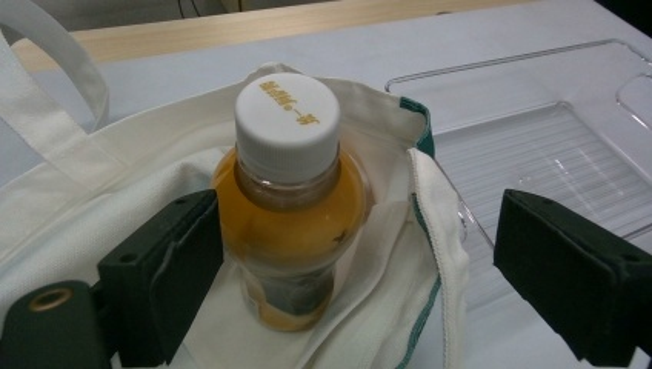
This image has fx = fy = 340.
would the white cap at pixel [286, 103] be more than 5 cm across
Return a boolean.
false
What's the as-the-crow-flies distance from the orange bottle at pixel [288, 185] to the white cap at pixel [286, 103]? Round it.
Roughly 2 cm.
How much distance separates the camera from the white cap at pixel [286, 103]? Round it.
That's 9 cm.
